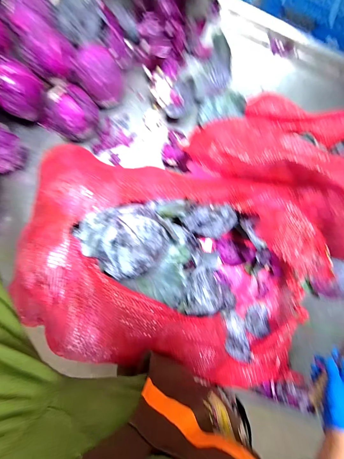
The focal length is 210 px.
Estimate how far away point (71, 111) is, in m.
0.520
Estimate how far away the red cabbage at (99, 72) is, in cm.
58.9
